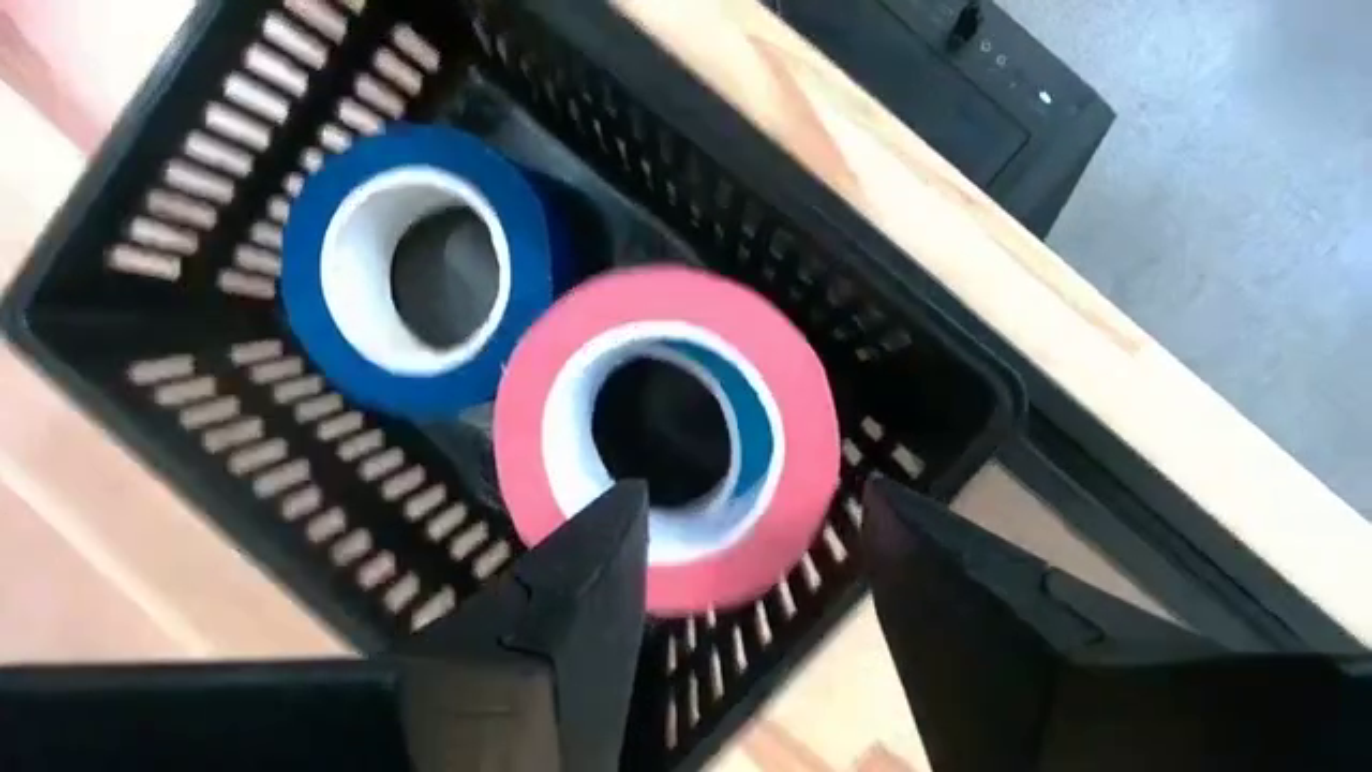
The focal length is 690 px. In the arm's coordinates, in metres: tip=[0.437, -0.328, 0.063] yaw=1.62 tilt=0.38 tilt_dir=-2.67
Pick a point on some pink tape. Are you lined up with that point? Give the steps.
Pink tape: pixel (665, 440)
Going straight down, the gripper lands at: (767, 496)
Offset right in the image ≈ -0.028 m
Offset up in the image ≈ 0.005 m
Image right, in the arm's axes = (cos(yaw), sin(yaw)) = (cos(1.62), sin(1.62)) = (-0.049, 0.999)
Image up, in the arm's axes = (-sin(yaw), cos(yaw)) = (-0.999, -0.049)
Move = offset right × image right + offset up × image up = -0.028 × (-0.049, 0.999) + 0.005 × (-0.999, -0.049) = (-0.004, -0.028) m
Goal = tip + move = (0.437, -0.328) + (-0.004, -0.028) = (0.433, -0.356) m
Distance to move = √((-0.004)² + (-0.028)²) = 0.028 m
Lined up (within 0.02 m)? 0.028 ≥ 0.02, so no
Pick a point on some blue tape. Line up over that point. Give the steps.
Blue tape: pixel (419, 260)
Going straight down, the gripper lands at: (767, 496)
Offset right in the image ≈ -0.091 m
Offset up in the image ≈ 0.050 m
Image right, in the arm's axes = (cos(yaw), sin(yaw)) = (cos(1.62), sin(1.62)) = (-0.049, 0.999)
Image up, in the arm's axes = (-sin(yaw), cos(yaw)) = (-0.999, -0.049)
Move = offset right × image right + offset up × image up = -0.091 × (-0.049, 0.999) + 0.050 × (-0.999, -0.049) = (-0.045, -0.093) m
Goal = tip + move = (0.437, -0.328) + (-0.045, -0.093) = (0.392, -0.421) m
Distance to move = √((-0.045)² + (-0.093)²) = 0.103 m
Lined up already (within 0.02 m)? 0.103 ≥ 0.02, so no
